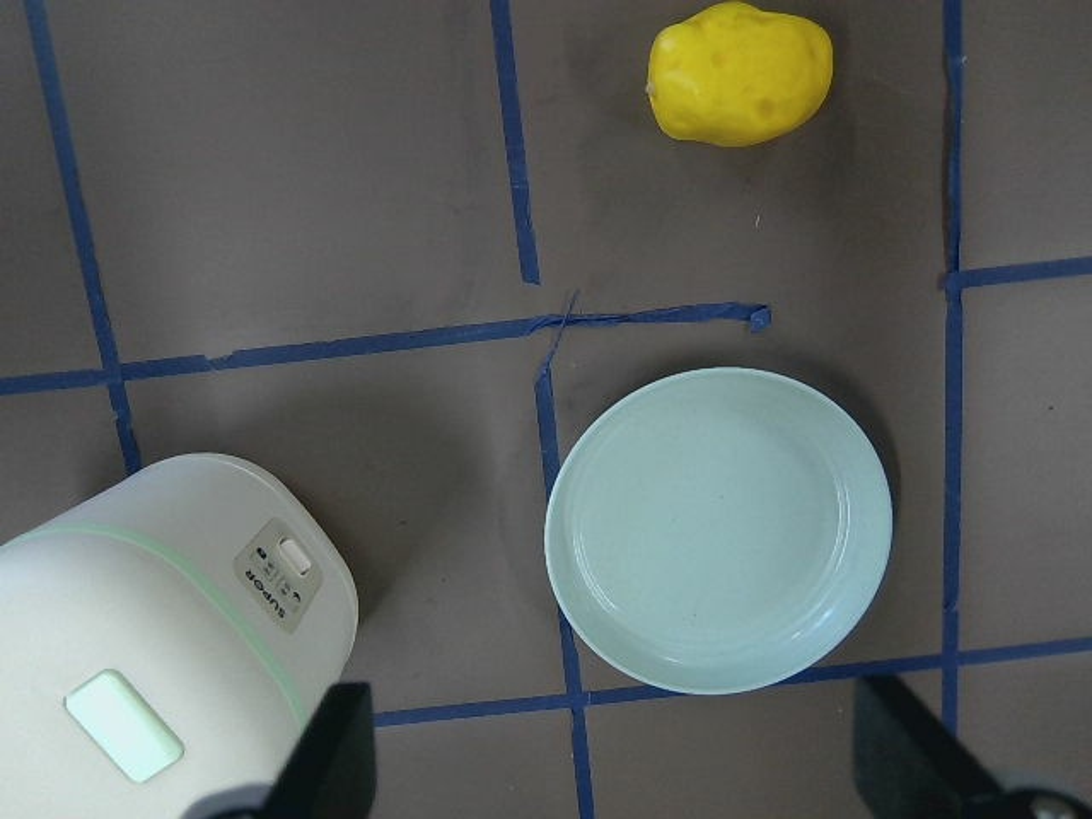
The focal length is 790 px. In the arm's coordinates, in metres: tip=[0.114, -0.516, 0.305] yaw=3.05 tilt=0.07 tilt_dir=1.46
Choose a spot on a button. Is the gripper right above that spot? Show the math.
Button: at (294, 553)
Going straight down, the gripper lands at: (572, 424)
Error right in the picture ≈ -0.144 m
Error up in the picture ≈ -0.050 m
Picture right, in the arm's axes = (cos(yaw), sin(yaw)) = (cos(3.05), sin(3.05)) = (-0.996, 0.091)
Picture up, in the arm's axes = (-sin(yaw), cos(yaw)) = (-0.091, -0.996)
Move = error right · picture right + error up · picture up = -0.144 · (-0.996, 0.091) + (-0.050) · (-0.091, -0.996) = (0.148, 0.037) m
Target = tip + move = (0.114, -0.516) + (0.148, 0.037) = (0.262, -0.479) m
Distance to move = √(0.148² + 0.037²) = 0.153 m
Lined up (within 0.02 m)? 0.153 ≥ 0.02, so no
